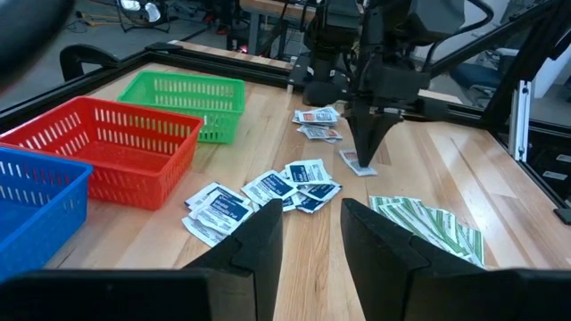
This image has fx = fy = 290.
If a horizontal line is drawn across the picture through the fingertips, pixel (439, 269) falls below it.
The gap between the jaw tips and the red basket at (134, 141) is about 0.319 m.
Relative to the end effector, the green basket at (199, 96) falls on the left.
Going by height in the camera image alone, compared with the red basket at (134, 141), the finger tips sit lower.
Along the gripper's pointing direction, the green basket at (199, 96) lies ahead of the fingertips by 0.366 m.
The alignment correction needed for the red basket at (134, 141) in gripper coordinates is 0.200 m to the left and 0.040 m down.
